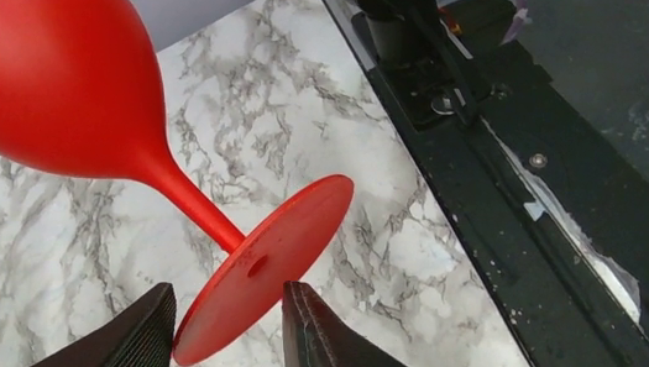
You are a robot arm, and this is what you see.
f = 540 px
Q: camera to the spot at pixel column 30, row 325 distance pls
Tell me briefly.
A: Depth: 49.6 cm.
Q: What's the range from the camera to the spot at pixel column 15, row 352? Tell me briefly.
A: Close to 48.0 cm.
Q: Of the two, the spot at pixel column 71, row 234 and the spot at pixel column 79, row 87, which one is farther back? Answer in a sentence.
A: The spot at pixel column 71, row 234 is the more distant one.
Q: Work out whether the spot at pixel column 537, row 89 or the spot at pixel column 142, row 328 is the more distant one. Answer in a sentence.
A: The spot at pixel column 537, row 89 sits farther back.
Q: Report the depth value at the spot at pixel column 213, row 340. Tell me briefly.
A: 15.7 cm, roughly.
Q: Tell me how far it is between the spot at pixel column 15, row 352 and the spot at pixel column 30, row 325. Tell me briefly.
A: Close to 2.9 cm.
